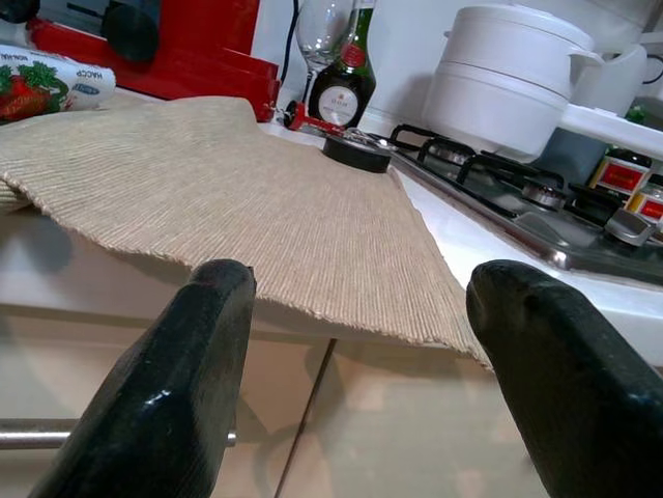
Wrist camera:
Input: Please report the distance between the lens and the spot at pixel 46,374.
Options: 7.0 inches | 12.2 inches
Output: 7.0 inches
Input: Please report the distance between the lens and the spot at pixel 621,190.
Options: 18.9 inches | 37.8 inches | 26.7 inches | 13.4 inches
Output: 26.7 inches
Input: Please report the distance between the lens and the spot at pixel 397,268.
Options: 12.6 inches | 4.6 inches | 7.6 inches | 21.0 inches
Output: 7.6 inches
Input: Please report the distance between the lens and the spot at pixel 32,149.
Options: 10.3 inches | 29.5 inches | 17.5 inches | 6.1 inches
Output: 6.1 inches
